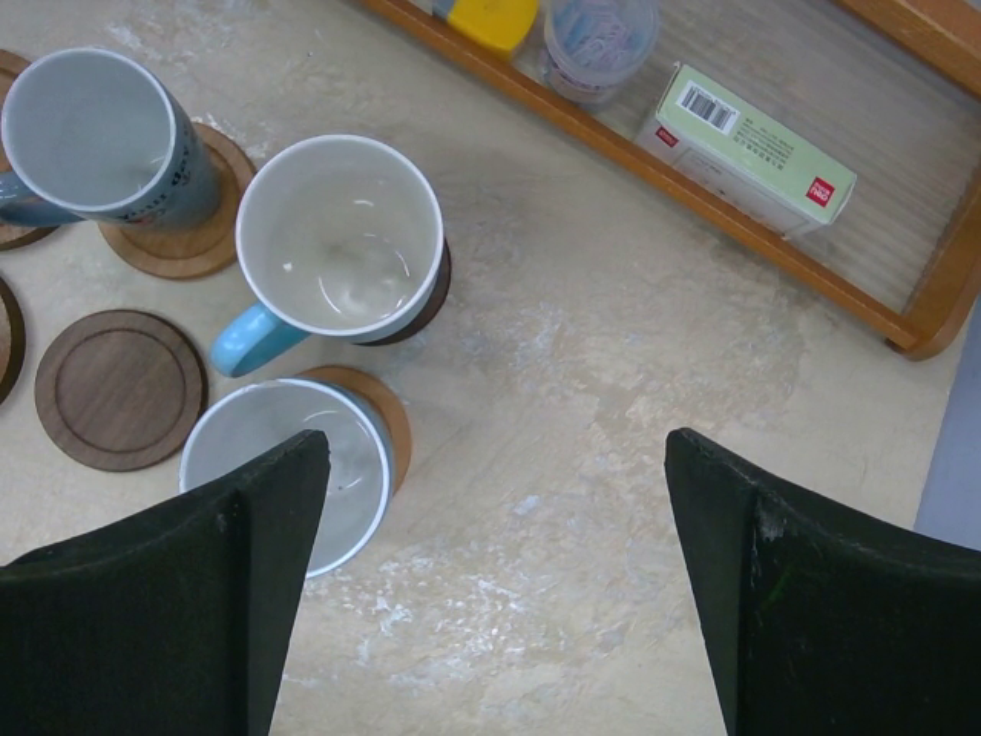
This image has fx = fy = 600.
**Taking the camera as the origin, where is the grey-blue cup? Express it as x, y, z in centimetres along x forward, y left, z up.**
(29.2, 19.6, 11.3)

